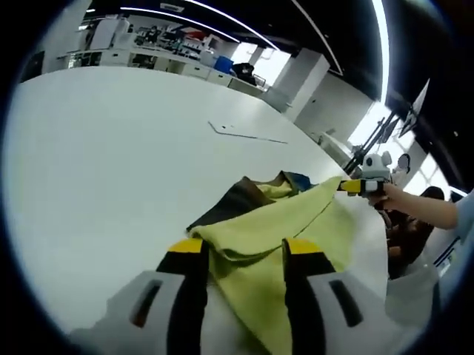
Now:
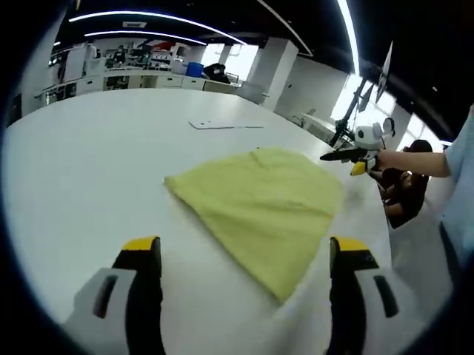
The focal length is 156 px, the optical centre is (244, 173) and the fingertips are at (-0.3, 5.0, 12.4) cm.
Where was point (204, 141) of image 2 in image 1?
[223, 151]
